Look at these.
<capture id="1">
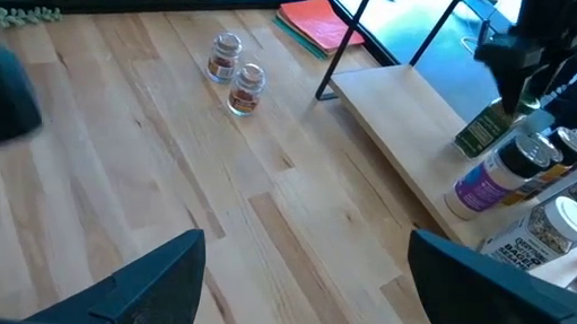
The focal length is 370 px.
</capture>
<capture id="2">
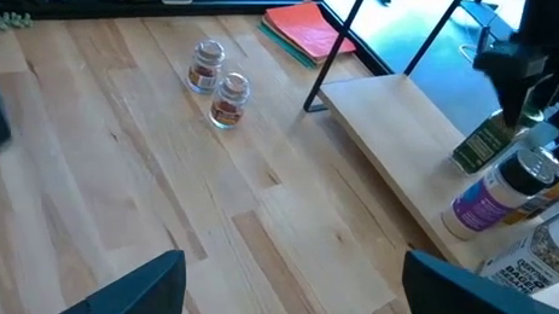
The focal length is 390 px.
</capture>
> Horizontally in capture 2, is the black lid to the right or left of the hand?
Right.
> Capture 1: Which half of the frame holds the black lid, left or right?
Right.
